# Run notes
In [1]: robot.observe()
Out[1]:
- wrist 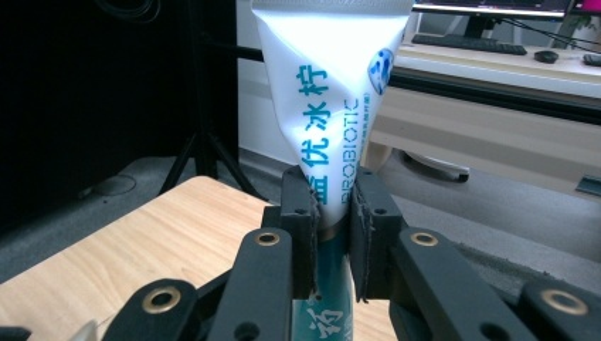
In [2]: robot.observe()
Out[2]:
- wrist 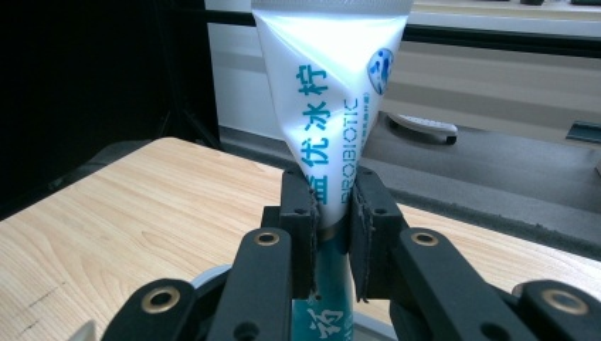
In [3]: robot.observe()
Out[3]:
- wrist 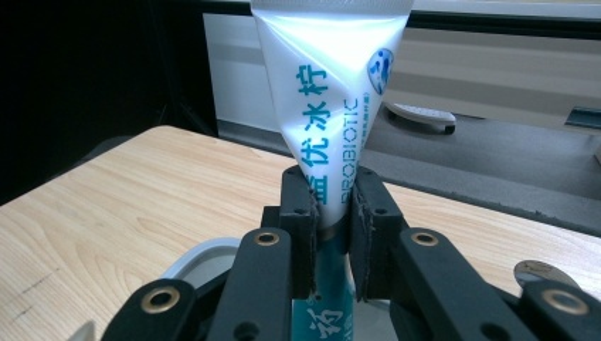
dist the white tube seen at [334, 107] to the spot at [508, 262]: 0.30 m
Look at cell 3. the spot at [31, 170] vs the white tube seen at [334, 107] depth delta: 1.12 m
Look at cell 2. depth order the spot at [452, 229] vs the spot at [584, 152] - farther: the spot at [584, 152]
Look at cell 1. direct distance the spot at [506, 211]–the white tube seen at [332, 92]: 1.81 m
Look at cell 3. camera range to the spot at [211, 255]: 0.27 m
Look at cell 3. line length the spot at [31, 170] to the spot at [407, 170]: 1.58 m
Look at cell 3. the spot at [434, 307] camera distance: 0.05 m
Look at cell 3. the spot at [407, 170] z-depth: 1.45 m
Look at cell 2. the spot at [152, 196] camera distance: 0.40 m
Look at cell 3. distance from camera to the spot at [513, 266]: 0.28 m
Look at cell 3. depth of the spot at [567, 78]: 1.01 m
